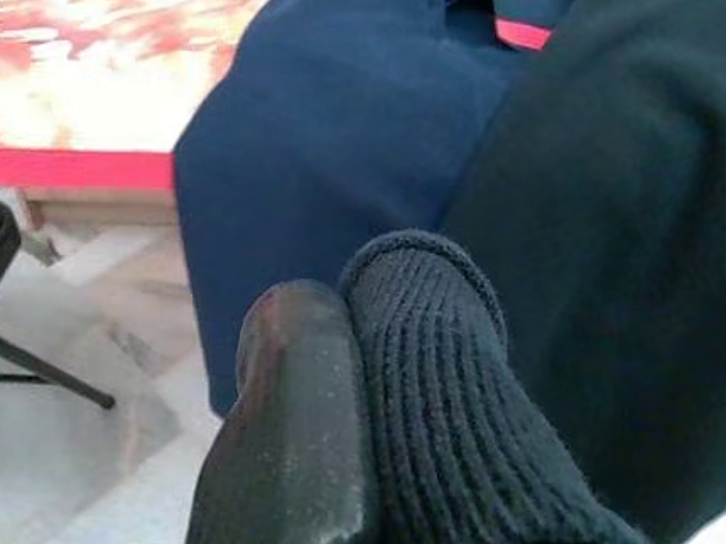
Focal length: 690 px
### Let me know the depth of the black knit garment near (461, 445). (in mm) No need to be exact. Reply in plain English.
The camera is 59 millimetres from the black knit garment near (461, 445).

### Let me know the depth of point (370, 468). (in mm) No need to be exact. Reply in plain English.
The camera is 60 millimetres from point (370, 468).

### Let me know the depth of point (524, 404). (in mm) No need to be exact. Reply in plain English.
The camera is 65 millimetres from point (524, 404).

### Let me know the depth of point (434, 347). (in mm) No need to be exact. Reply in plain English.
The camera is 68 millimetres from point (434, 347).

